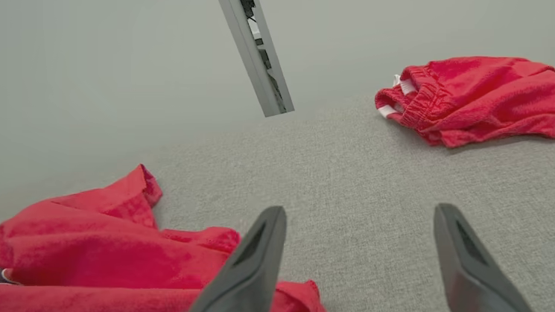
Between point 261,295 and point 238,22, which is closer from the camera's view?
point 261,295

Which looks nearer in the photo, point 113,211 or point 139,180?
point 113,211

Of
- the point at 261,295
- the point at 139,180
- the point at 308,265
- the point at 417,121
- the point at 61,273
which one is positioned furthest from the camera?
the point at 139,180

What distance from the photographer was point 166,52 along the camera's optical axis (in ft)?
2.495

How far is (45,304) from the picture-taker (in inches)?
8.74

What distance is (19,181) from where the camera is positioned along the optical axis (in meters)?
0.924

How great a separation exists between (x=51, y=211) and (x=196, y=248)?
0.406 ft

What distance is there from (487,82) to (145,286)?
302mm

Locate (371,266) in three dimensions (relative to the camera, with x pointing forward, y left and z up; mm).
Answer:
(220, -56, -67)

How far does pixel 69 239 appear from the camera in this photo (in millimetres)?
259

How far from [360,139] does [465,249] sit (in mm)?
274

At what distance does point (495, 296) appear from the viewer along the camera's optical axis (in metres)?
0.070

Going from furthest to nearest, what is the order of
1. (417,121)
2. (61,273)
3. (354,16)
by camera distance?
(354,16) > (417,121) > (61,273)

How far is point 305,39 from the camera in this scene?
0.737 meters

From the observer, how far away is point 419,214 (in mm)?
241

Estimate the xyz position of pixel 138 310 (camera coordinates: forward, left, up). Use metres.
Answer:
(0.213, 0.072, -0.081)

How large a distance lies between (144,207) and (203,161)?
0.104m

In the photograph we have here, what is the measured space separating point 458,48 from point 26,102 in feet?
2.863

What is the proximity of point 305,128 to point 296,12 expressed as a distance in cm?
38.1

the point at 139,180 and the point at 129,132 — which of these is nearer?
the point at 139,180

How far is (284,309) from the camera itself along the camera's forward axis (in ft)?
0.636

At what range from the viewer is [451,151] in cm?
29.0

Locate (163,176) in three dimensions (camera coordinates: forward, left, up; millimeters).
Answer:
(412, 114, -22)
